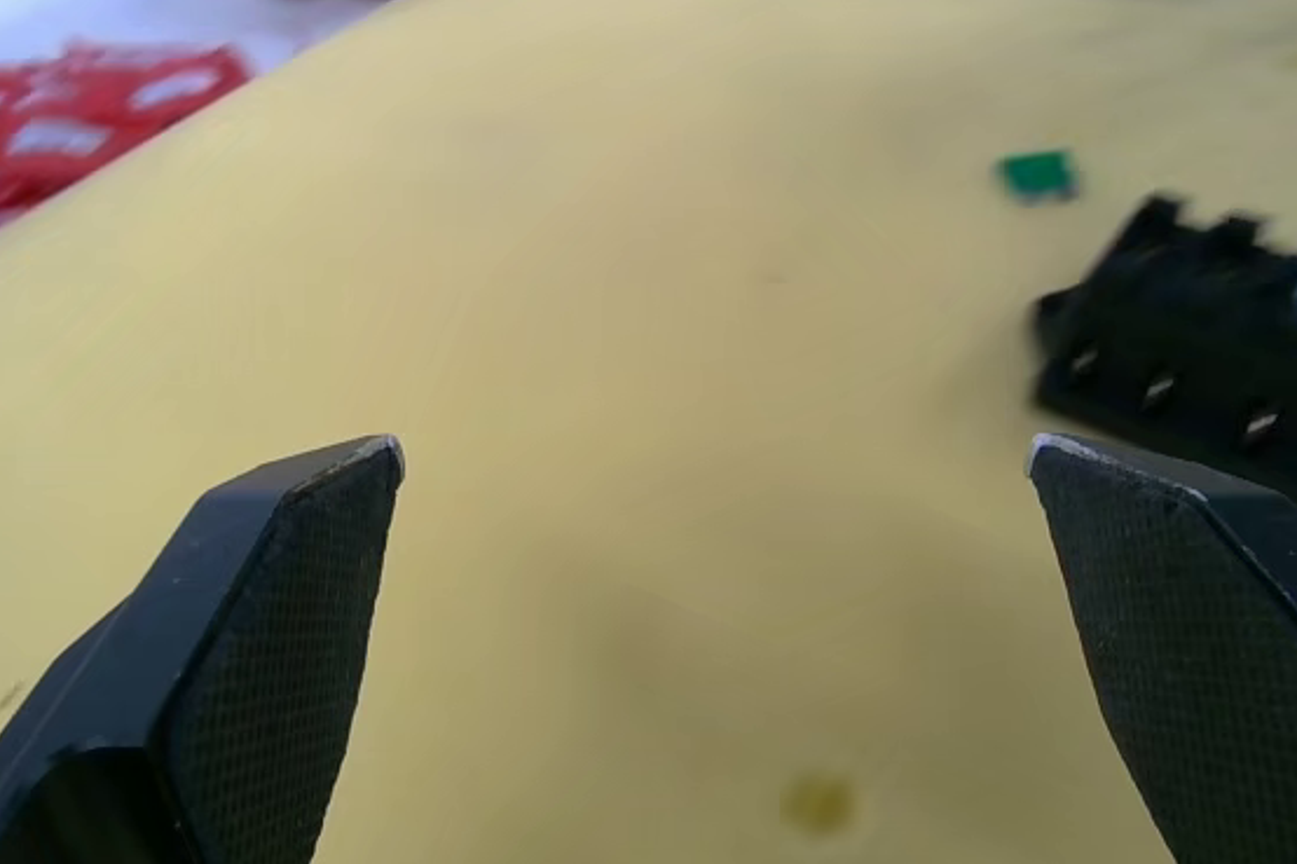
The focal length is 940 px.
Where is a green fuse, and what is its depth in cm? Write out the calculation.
Location: (1033, 174)
Endpoints: (1006, 181), (1076, 174)
Size in the image = √((1076 − 1006)² + (181 − 174)²) = 70 px
Real size ≈ 1.9 cm
Distance from the camera = focal length × real size / size in the image = 940 × 1.9 / 70 = 25.5 cm
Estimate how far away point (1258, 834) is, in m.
0.066
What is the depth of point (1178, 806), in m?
0.076
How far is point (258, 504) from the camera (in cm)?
7.3
